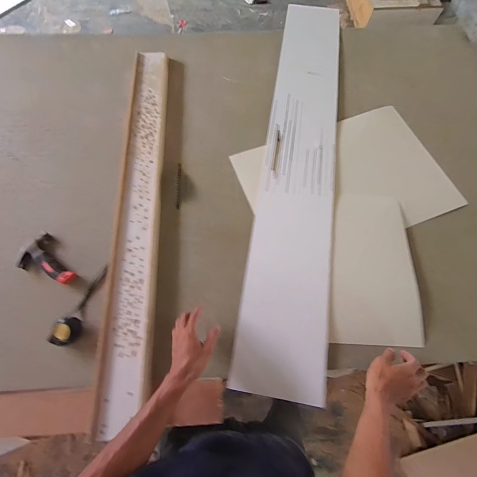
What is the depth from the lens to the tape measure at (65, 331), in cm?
59.9
